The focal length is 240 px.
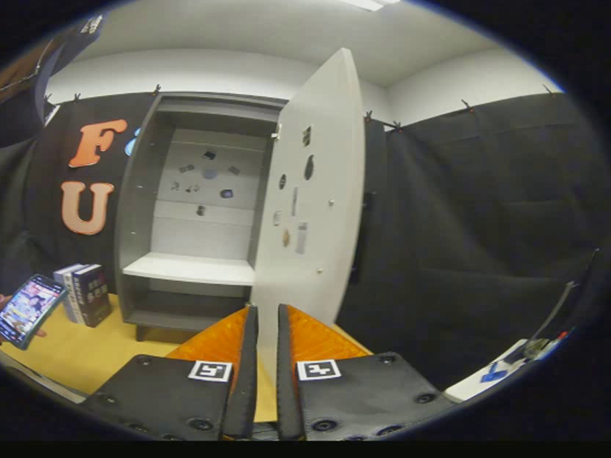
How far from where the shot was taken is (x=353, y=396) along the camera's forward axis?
57 millimetres

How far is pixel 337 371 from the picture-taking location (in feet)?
0.235

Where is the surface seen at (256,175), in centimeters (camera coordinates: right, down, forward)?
(-18.4, -23.7, 88.4)

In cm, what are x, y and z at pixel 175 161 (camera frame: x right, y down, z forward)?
(-48.1, -29.6, 77.2)

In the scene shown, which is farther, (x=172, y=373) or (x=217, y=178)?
(x=217, y=178)

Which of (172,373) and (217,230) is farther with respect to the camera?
(217,230)

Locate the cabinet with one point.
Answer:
[192, 202]

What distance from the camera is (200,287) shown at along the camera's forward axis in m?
0.853

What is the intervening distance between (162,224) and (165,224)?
0.015 metres

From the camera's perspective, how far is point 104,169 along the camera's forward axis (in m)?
0.683

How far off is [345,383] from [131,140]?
3.493 feet

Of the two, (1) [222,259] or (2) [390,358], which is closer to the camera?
(2) [390,358]

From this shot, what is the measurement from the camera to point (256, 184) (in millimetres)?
888

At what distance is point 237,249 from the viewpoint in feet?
2.909

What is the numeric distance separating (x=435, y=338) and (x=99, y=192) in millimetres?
1562

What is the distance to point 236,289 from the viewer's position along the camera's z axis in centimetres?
89.5

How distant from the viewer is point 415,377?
0.063 m

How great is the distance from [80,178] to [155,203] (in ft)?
1.333
